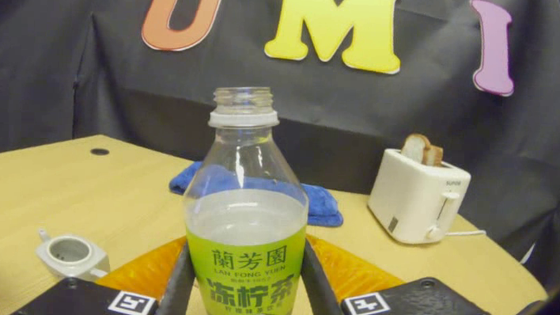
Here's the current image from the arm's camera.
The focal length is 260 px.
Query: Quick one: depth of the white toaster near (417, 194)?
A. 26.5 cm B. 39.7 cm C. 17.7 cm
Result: B.
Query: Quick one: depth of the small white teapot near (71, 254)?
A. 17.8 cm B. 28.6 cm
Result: A.
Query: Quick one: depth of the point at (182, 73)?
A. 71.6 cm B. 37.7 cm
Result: A.
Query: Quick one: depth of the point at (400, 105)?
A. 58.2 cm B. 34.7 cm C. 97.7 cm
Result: A.
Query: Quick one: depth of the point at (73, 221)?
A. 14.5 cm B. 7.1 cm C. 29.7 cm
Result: C.
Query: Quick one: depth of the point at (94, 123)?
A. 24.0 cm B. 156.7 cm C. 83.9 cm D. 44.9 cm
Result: C.
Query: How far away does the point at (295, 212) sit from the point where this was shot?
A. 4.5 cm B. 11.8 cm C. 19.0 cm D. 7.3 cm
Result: B.
